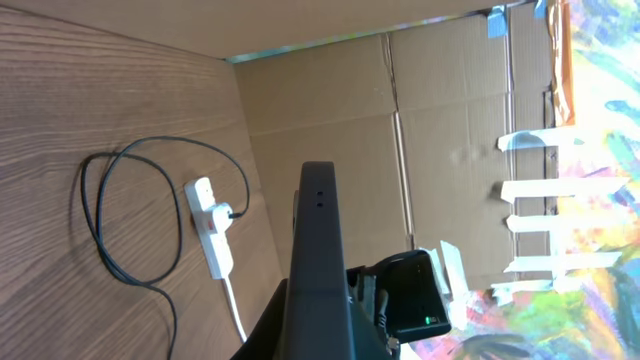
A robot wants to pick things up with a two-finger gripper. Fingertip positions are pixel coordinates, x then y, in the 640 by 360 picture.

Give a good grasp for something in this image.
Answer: [[227, 198], [232, 231]]

